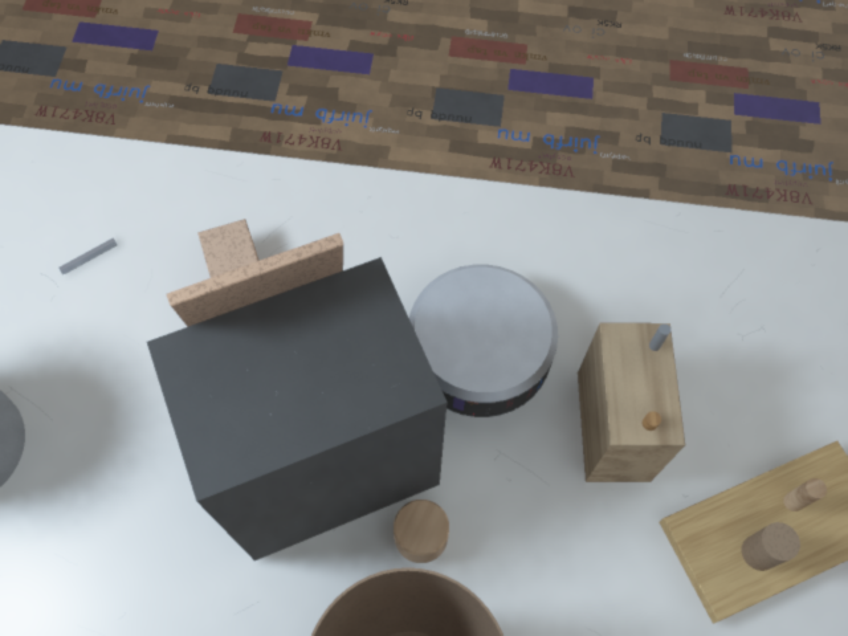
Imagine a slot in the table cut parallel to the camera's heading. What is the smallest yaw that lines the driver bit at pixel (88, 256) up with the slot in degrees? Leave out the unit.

54

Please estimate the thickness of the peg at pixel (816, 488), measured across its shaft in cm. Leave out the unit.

1

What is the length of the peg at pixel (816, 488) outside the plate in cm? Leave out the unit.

3

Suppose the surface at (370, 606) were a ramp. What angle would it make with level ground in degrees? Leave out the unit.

82

